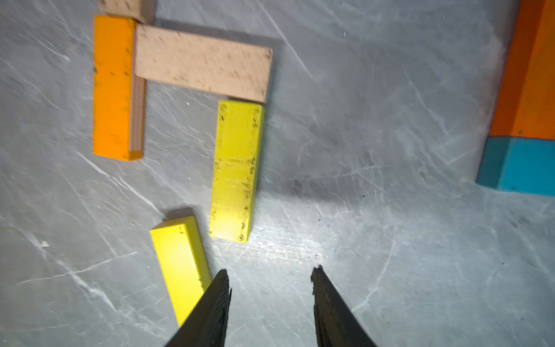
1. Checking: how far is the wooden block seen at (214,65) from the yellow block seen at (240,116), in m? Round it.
Approximately 0.03 m
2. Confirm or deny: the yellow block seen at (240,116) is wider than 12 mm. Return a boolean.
True
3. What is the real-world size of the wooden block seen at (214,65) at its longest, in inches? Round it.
Approximately 3 in
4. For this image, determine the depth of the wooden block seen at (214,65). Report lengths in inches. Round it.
Approximately 5 in
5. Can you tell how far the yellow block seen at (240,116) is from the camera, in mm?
Approximately 125 mm
